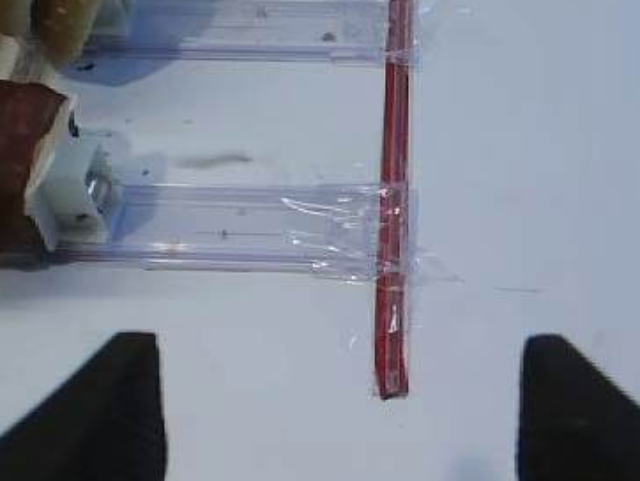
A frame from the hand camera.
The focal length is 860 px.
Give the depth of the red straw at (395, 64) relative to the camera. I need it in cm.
35.9 centimetres

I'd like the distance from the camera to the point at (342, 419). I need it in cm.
28.4 centimetres

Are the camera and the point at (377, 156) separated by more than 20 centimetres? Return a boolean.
True

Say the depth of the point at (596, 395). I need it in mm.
99 millimetres

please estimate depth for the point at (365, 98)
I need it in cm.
35.1 centimetres

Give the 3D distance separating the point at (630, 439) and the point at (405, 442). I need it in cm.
19.3 centimetres

